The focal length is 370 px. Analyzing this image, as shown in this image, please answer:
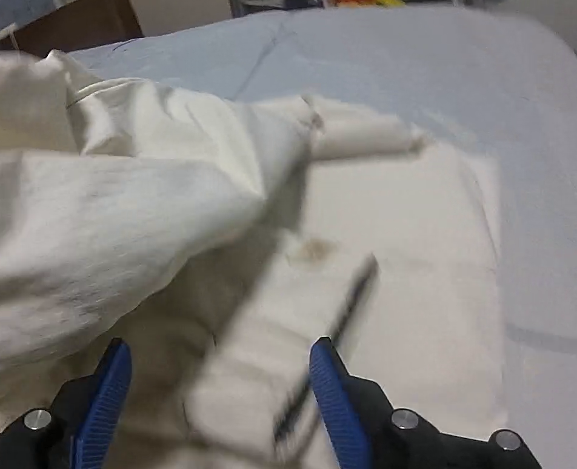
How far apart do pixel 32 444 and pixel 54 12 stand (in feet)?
4.57

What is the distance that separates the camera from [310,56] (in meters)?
0.57

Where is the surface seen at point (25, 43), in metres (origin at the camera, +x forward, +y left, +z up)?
(1.016, 0.948, 0.760)

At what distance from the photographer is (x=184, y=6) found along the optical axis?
132.2 centimetres

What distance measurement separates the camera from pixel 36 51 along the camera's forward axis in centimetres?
104.7

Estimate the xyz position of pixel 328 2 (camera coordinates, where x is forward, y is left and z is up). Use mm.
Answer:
(1313, -203, 947)

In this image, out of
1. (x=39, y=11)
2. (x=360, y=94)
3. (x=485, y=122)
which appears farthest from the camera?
(x=39, y=11)

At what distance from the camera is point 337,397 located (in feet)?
0.30

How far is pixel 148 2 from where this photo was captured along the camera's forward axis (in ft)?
4.35

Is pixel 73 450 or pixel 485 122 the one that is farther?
pixel 485 122

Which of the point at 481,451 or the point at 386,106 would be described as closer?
the point at 481,451

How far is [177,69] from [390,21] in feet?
1.42

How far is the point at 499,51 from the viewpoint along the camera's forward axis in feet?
1.66

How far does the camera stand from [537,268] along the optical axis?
8.70 inches

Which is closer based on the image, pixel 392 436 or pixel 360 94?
pixel 392 436

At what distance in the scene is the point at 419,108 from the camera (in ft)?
1.33

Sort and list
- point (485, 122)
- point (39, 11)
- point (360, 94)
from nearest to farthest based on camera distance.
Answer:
point (485, 122) < point (360, 94) < point (39, 11)

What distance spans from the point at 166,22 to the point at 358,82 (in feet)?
4.33

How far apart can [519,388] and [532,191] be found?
20.2 cm

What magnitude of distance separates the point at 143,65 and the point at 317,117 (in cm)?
62.3

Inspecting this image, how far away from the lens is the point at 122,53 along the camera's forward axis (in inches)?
32.91

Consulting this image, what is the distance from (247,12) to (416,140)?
5.124 ft

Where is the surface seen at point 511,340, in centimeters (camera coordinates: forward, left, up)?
(17.9, -13.0, -5.7)
